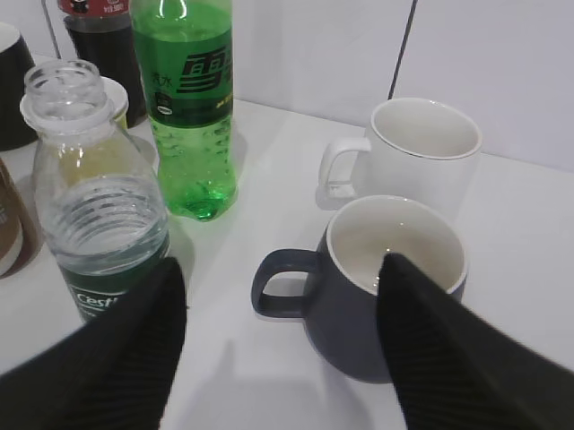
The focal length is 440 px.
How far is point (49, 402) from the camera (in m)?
0.06
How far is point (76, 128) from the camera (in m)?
0.17
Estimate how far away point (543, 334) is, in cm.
28.7
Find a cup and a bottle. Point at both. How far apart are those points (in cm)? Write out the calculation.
Cup: at (375, 226), depth ≈ 27.0 cm
Bottle: at (182, 36), depth ≈ 25.2 cm
Offset in the image plane ≈ 15.8 cm
Depth offset = 27.0 - 25.2 = 1.8 cm
Total distance = √(offset in the image plane² + depth offset²) = √(15.8² + 1.8²) = 15.9 cm
